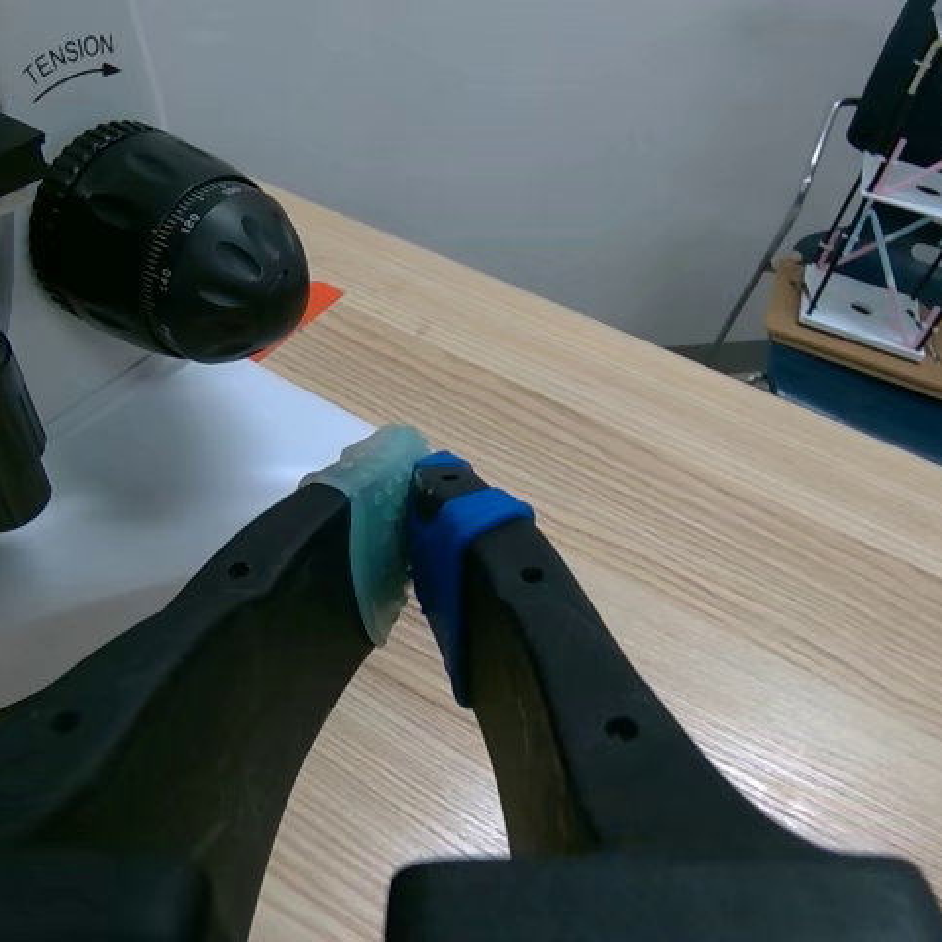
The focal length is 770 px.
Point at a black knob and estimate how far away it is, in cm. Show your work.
Position in the image: (163, 246)
Opposite edges: (126, 340), (217, 157)
Size in pixels = √((217 − 126)² + (340 − 157)²) = 204 px
True size ≈ 5.2 cm
Distance = focal length × true size ÷ size in pixels = 770 × 5.2 ÷ 204 = 19.6 cm
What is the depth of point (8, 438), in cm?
16.7
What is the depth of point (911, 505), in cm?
35.8
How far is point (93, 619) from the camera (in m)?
0.221
